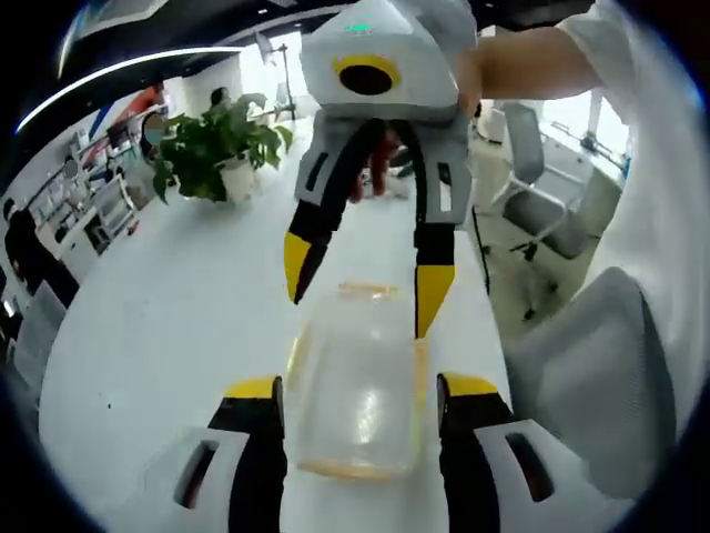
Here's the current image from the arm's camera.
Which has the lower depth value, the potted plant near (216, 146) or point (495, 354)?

point (495, 354)

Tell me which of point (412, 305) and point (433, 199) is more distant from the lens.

point (412, 305)

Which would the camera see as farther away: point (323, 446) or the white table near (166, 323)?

the white table near (166, 323)

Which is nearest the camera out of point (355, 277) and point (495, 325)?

point (495, 325)

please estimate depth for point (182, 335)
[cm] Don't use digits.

twenty-seven centimetres

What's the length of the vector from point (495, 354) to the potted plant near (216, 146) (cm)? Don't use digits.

sixty-two centimetres

